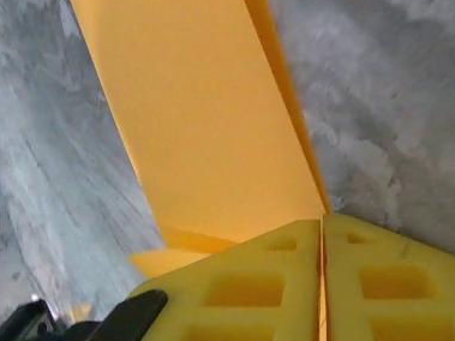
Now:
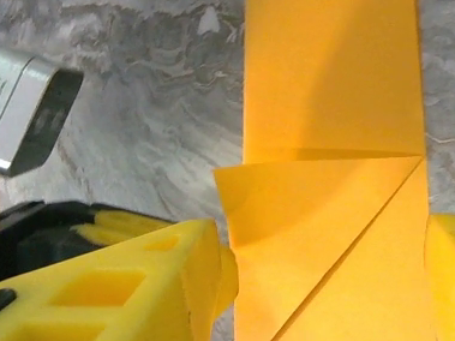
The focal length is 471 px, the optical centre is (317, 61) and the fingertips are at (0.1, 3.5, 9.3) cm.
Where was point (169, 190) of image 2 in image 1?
[115, 227]
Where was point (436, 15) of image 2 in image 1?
[304, 38]
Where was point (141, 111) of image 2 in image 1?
[64, 128]
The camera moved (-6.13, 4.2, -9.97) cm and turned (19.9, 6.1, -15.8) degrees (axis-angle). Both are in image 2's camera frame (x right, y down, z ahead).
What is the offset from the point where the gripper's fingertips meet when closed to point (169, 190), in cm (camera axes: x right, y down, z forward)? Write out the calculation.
In image 1: (115, 227)
Lens distortion: small
Corrected for the turn = (115, 227) rotated by (-19.9, -6.1, 15.8) degrees = (-70, 370)
Parallax in x = -70 - 169 = -239 px
Pixels from centre = -70 - 317 = -387 px
Depth = (focal length * move right - pixels from centre * move ahead) / parallax = (471 * (-6.13) - (-387) * (-9.97)) / (-239) = (-2887.23 - 3858.39) / (-239) = -6745.62 / (-239) = 28.2 cm
Right of the camera = (x - centre x) * depth / focal length = (169 - 317) * 28.2 / 471 = -8.9 cm
Down from the camera = (y - centre y) * depth / focal length = (190 - 61) * 28.2 / 471 = 7.7 cm
From the fingertips = (right, down, depth) - fingertips = (-8.9, 7.7, 28.2) - (0.1, 3.5, 9.3) = (-9.0, 4.2, 18.9) cm
Between the fingers? no
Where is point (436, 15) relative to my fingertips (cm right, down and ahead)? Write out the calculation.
In image 1: (304, 38)
Lens distortion: small
Corrected for the turn = (304, 38) rotated by (-19.9, -6.1, 15.8) degrees = (236, 194)
Parallax in x = 236 - 436 = -200 px
Pixels from centre = 236 - 317 = -81 px
Depth = (focal length * move right - pixels from centre * move ahead) / parallax = (471 * (-6.13) - (-81) * (-9.97)) / (-200) = (-2887.23 - 807.57) / (-200) = -3694.8 / (-200) = 18.5 cm
Right of the camera = (x - centre x) * depth / focal length = (436 - 317) * 18.5 / 471 = 4.7 cm
Down from the camera = (y - centre y) * depth / focal length = (15 - 61) * 18.5 / 471 = -1.8 cm
From the fingertips = (right, down, depth) - fingertips = (4.7, -1.8, 18.5) - (0.1, 3.5, 9.3) = (4.6, -5.3, 9.2) cm
Between the fingers? no
